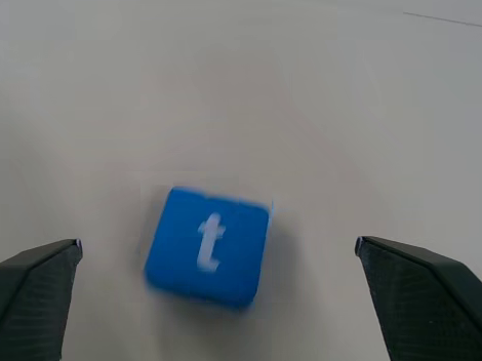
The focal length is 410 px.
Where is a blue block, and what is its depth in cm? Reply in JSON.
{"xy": [209, 240], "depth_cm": 11.4}
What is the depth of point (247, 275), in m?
0.109
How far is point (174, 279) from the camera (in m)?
0.110
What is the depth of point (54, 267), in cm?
8.5
